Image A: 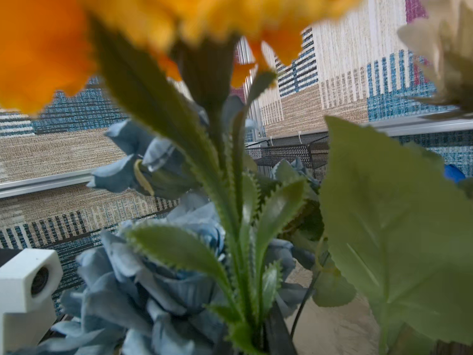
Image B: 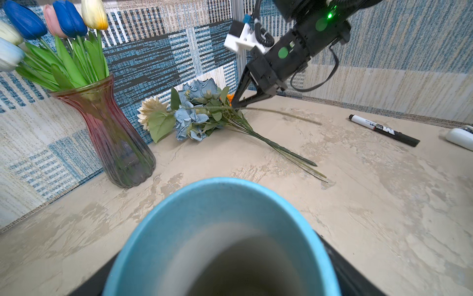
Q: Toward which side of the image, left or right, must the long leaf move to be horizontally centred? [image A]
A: left
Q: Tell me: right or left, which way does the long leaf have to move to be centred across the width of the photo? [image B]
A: right
